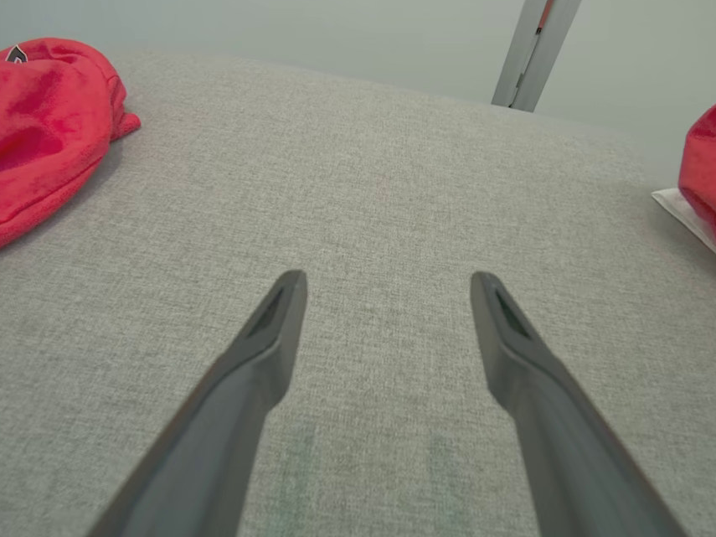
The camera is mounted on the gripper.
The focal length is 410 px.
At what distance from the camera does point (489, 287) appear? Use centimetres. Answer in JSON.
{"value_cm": 9.5}
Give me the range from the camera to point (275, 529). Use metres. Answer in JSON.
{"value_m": 0.126}
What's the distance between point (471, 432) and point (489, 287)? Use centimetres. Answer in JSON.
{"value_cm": 8.0}
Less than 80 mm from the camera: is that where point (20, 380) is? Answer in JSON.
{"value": false}
